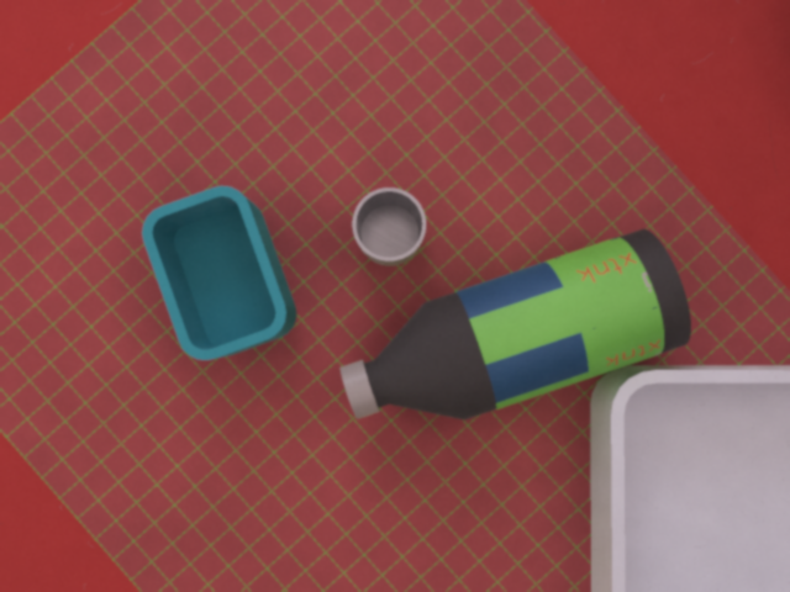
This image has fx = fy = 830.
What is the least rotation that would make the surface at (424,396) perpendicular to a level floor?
approx. 46°
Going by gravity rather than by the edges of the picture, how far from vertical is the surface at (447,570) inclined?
approx. 90°
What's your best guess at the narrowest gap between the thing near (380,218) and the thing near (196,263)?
approx. 48 millimeters
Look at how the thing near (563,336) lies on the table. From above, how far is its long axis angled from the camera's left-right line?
approx. 19°
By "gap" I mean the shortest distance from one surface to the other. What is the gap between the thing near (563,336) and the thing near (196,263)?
approx. 37 millimeters
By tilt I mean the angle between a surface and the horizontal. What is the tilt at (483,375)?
approx. 20°
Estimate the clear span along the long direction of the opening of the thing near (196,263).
approx. 76 millimeters
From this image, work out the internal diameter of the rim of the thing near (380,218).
approx. 36 millimeters
